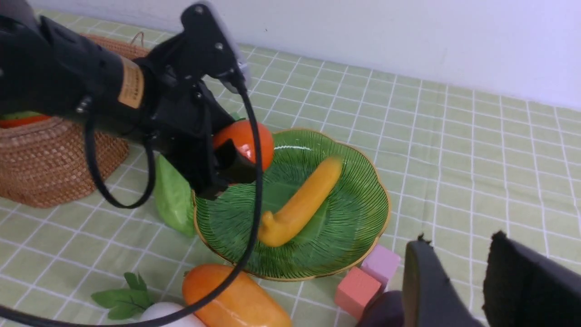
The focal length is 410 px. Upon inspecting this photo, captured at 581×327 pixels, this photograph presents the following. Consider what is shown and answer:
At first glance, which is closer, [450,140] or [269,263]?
[269,263]

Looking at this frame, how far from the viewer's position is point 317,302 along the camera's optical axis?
0.47 meters

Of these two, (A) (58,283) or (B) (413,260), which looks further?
(A) (58,283)

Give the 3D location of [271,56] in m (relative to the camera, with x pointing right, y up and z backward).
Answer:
(-0.058, 0.234, -0.839)

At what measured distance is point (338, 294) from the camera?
0.46 metres

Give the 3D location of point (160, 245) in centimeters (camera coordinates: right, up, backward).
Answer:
(-17.2, -9.3, -51.3)

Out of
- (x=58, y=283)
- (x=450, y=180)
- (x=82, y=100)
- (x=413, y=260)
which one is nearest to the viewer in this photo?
(x=413, y=260)

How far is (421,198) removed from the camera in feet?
1.94

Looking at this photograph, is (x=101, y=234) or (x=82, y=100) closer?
(x=82, y=100)

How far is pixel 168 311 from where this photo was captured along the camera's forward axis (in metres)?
0.41

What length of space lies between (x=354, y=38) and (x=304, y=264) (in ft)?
1.54

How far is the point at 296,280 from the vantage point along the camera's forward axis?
0.45m

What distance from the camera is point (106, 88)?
0.27 metres

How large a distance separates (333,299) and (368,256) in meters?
0.06

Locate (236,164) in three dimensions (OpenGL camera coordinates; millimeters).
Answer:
(-54, 6, -353)

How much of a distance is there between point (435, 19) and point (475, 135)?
0.21 meters

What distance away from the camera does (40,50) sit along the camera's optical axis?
0.758 ft

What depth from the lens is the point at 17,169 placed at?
1.556 ft

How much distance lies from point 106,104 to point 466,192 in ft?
1.65

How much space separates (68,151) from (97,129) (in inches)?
9.91

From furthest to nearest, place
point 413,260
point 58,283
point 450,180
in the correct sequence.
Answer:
point 450,180 > point 58,283 > point 413,260

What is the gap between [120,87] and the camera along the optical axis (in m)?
0.28

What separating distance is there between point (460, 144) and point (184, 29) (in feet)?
1.66
